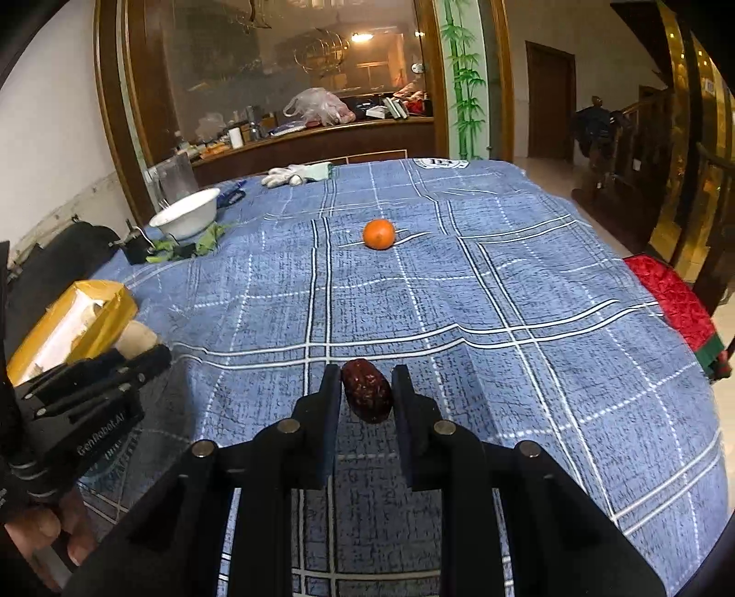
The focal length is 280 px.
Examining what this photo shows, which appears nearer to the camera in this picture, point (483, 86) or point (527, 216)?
point (527, 216)

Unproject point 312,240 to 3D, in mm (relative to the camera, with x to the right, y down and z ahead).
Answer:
(-63, -76, 336)

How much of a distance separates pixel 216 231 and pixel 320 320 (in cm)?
30.7

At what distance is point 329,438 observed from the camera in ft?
0.243

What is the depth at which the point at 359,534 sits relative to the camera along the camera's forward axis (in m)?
0.105

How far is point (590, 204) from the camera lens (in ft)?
6.837

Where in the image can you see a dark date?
(368, 391)

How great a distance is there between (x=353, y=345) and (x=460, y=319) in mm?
84

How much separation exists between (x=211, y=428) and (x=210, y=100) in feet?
4.427

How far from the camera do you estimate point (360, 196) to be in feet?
1.468

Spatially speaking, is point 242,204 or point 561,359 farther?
point 242,204

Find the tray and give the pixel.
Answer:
(92,322)

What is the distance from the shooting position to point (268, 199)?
50.2 cm

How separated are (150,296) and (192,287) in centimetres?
8.5

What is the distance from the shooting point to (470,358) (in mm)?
179

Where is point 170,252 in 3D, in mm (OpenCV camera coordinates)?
(-293, -77, 352)

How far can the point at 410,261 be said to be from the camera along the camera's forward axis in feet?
0.926

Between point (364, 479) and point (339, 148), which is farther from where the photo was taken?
point (339, 148)

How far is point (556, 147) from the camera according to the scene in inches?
125.36
